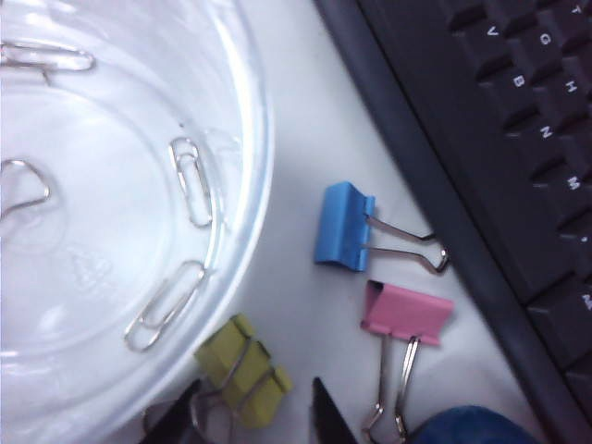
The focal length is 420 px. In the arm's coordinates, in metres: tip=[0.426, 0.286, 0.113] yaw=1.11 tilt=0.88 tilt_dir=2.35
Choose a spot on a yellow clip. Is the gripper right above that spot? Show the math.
Yellow clip: at (242, 371)
Going straight down, the gripper lands at: (244, 377)
Offset right in the image ≈ 0.000 m
Offset up in the image ≈ 0.001 m
Image right, in the arm's axes = (cos(yaw), sin(yaw)) = (cos(1.11), sin(1.11)) = (0.445, 0.896)
Image up, in the arm's axes = (-sin(yaw), cos(yaw)) = (-0.896, 0.445)
Move = offset right * image right + offset up * image up = 0.000 * (0.445, 0.896) + 0.001 * (-0.896, 0.445) = (-0.001, 0.000) m
Target = tip + move = (0.426, 0.286) + (-0.001, 0.000) = (0.425, 0.286) m
Distance to move = sqrt((-0.001)^2 + 0.000^2) = 0.001 m
Lined up (within 0.02 m)? 0.001 < 0.02, so yes
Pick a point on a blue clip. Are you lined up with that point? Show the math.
Blue clip: at (344, 237)
Going straight down, the gripper lands at: (244, 377)
Offset right in the image ≈ 0.028 m
Offset up in the image ≈ 0.040 m
Image right, in the arm's axes = (cos(yaw), sin(yaw)) = (cos(1.11), sin(1.11)) = (0.445, 0.896)
Image up, in the arm's axes = (-sin(yaw), cos(yaw)) = (-0.896, 0.445)
Move = offset right * image right + offset up * image up = 0.028 * (0.445, 0.896) + 0.040 * (-0.896, 0.445) = (-0.023, 0.043) m
Target = tip + move = (0.426, 0.286) + (-0.023, 0.043) = (0.403, 0.329) m
Distance to move = sqrt((-0.023)^2 + 0.043^2) = 0.049 m
Lined up (within 0.02 m)? 0.049 >= 0.02, so no
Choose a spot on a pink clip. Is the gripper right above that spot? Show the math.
Pink clip: at (407, 315)
Going straight down, the gripper lands at: (244, 377)
Offset right in the image ≈ 0.051 m
Offset up in the image ≈ 0.018 m
Image right, in the arm's axes = (cos(yaw), sin(yaw)) = (cos(1.11), sin(1.11)) = (0.445, 0.896)
Image up, in the arm's axes = (-sin(yaw), cos(yaw)) = (-0.896, 0.445)
Move = offset right * image right + offset up * image up = 0.051 * (0.445, 0.896) + 0.018 * (-0.896, 0.445) = (0.007, 0.054) m
Target = tip + move = (0.426, 0.286) + (0.007, 0.054) = (0.433, 0.340) m
Distance to move = sqrt(0.007^2 + 0.054^2) = 0.054 m
Lined up (within 0.02 m)? 0.054 >= 0.02, so no
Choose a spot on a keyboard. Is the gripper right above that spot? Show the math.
Keyboard: at (499, 139)
Going straight down, the gripper lands at: (244, 377)
Offset right in the image ≈ 0.076 m
Offset up in the image ≈ 0.074 m
Image right, in the arm's axes = (cos(yaw), sin(yaw)) = (cos(1.11), sin(1.11)) = (0.445, 0.896)
Image up, in the arm's axes = (-sin(yaw), cos(yaw)) = (-0.896, 0.445)
Move = offset right * image right + offset up * image up = 0.076 * (0.445, 0.896) + 0.074 * (-0.896, 0.445) = (-0.032, 0.101) m
Target = tip + move = (0.426, 0.286) + (-0.032, 0.101) = (0.394, 0.387) m
Distance to move = sqrt((-0.032)^2 + 0.101^2) = 0.106 m
Lined up (within 0.02 m)? 0.106 >= 0.02, so no
